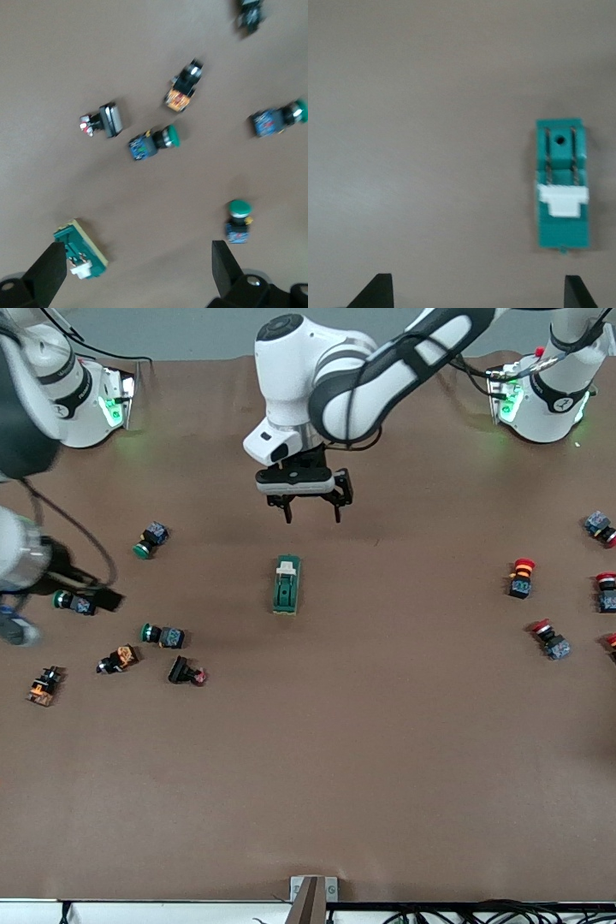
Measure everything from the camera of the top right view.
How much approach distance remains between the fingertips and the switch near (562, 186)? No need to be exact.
To be level with the switch near (562, 186), the gripper must still advance 8 centimetres.
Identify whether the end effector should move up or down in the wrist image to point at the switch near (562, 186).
To line up on the switch near (562, 186), the camera view shows the gripper should go up.
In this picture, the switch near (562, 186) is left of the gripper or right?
To grasp the switch near (562, 186), the jaws have to slide right.
